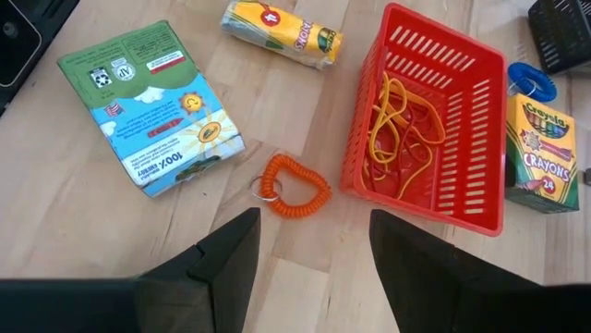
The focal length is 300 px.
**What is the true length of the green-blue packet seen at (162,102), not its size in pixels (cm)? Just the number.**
10.3

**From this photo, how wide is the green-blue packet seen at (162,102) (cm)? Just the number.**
7.2

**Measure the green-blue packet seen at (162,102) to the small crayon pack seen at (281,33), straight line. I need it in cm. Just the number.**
10.4

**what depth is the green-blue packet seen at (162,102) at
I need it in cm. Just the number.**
19.4

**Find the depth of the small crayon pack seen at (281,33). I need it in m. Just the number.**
0.233

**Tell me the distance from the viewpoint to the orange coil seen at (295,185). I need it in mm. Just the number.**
232

